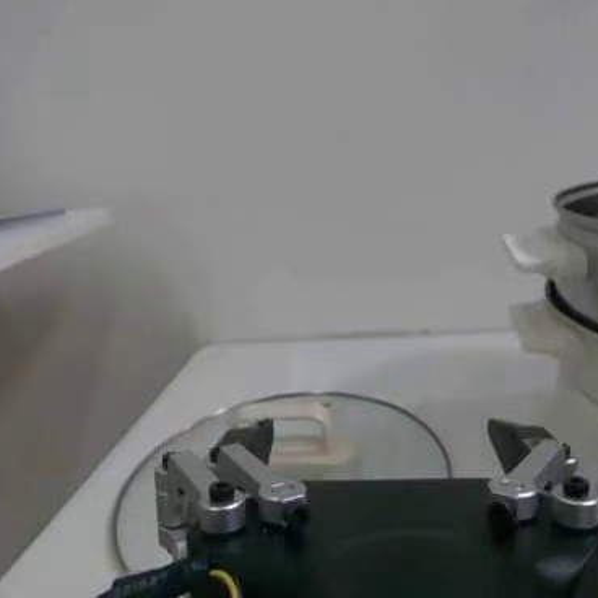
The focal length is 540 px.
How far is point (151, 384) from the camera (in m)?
0.803
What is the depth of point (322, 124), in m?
0.661
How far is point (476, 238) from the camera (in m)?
0.697
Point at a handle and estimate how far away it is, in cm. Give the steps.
Position in the image: (541, 254)
Edges: (511, 259), (582, 250)
Size in pixels = sqrt((582 - 511)^2 + (259 - 250)^2) = 72 px
True size ≈ 4.6 cm
Depth = focal length * true size / size in pixels = 540 * 4.6 / 72 = 34.5 cm
